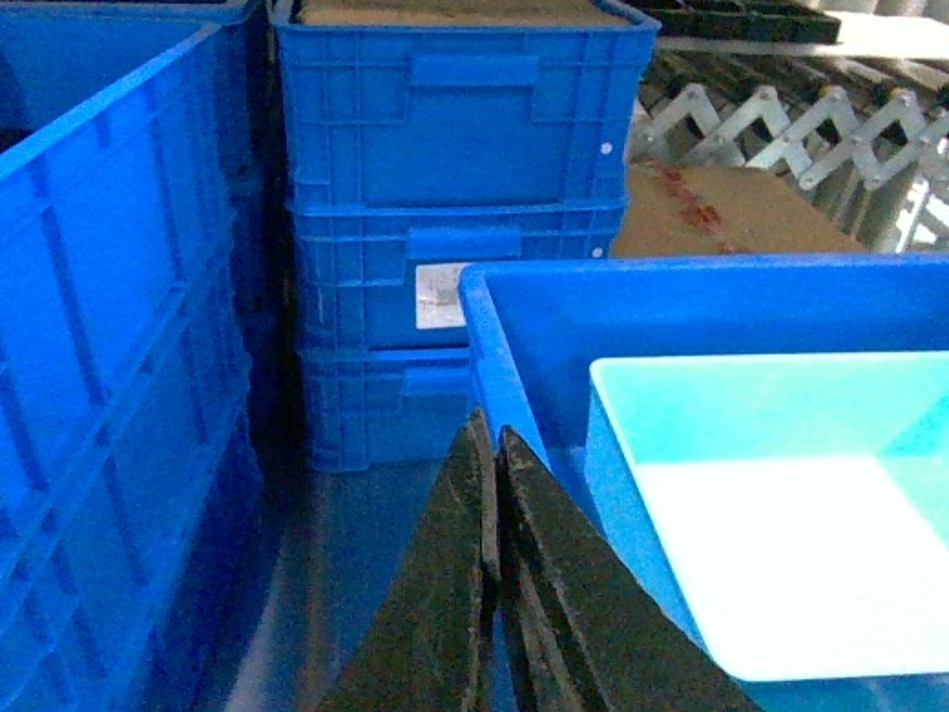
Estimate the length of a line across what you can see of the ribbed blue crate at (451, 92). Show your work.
True span ≈ 29.4 cm
Endpoints: (284, 83), (632, 102)
Apparent span = √((632 - 284)² + (102 - 83)²) = 349 px
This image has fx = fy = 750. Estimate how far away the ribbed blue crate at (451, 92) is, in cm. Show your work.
Distance from the camera = focal length · true span / apparent span = 750 · 29.4 / 349 = 63.2 cm
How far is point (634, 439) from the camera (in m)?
0.56
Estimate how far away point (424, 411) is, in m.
0.77
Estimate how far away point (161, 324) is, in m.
0.48
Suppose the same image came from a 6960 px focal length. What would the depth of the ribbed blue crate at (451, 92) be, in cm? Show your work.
Distance from the camera = focal length · true span / apparent span = 6960 · 29.4 / 349 = 586.3 cm
